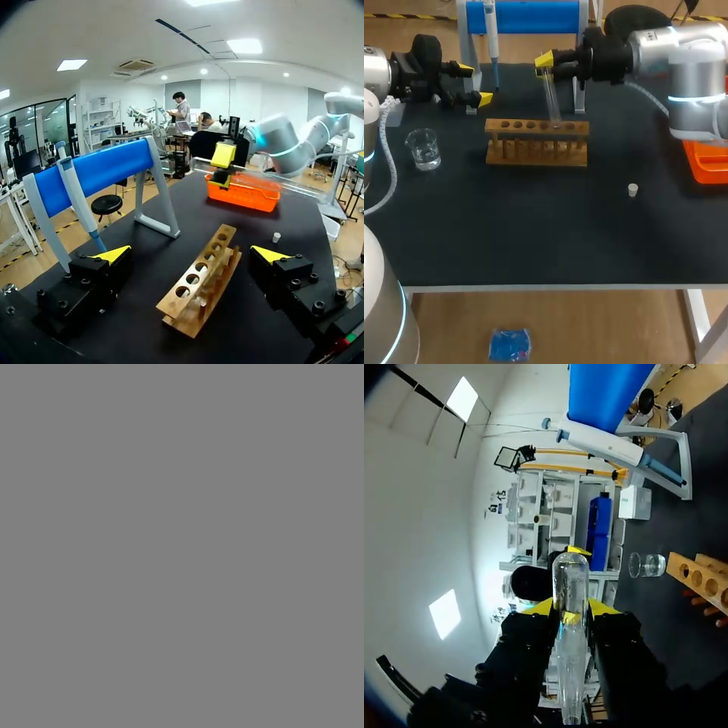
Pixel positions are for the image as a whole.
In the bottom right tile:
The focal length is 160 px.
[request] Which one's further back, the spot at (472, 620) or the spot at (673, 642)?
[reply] the spot at (472, 620)
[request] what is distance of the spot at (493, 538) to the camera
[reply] about 2.49 m
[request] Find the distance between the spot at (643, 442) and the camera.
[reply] about 1.58 m
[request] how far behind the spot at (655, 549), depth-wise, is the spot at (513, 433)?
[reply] about 1.76 m
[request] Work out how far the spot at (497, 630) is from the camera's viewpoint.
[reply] about 2.87 m
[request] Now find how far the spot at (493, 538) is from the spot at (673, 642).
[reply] about 2.56 m
